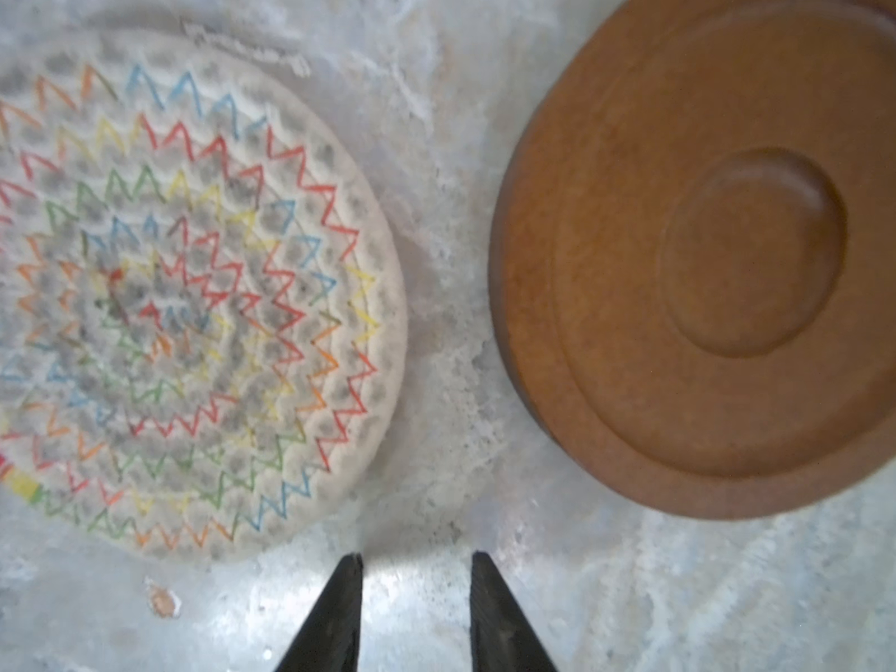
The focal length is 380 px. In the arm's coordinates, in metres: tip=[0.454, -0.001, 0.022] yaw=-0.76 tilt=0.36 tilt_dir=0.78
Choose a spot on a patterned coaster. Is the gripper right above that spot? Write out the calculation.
Patterned coaster: at (152, 292)
Going straight down, the gripper lands at: (413, 563)
Gap right in the image: about -0.056 m
Gap up in the image: about 0.063 m
Image right, in the arm's axes = (cos(yaw), sin(yaw)) = (cos(-0.76), sin(-0.76)) = (0.725, -0.689)
Image up, in the arm's axes = (-sin(yaw), cos(yaw)) = (0.689, 0.725)
Move = gap right * image right + gap up * image up = -0.056 * (0.725, -0.689) + 0.063 * (0.689, 0.725) = (0.003, 0.084) m
Goal = tip + move = (0.454, -0.001) + (0.003, 0.084) = (0.457, 0.083) m
Length of the move = sqrt(0.003^2 + 0.084^2) = 0.084 m
Lined up (within 0.02 m)? 0.084 >= 0.02, so no
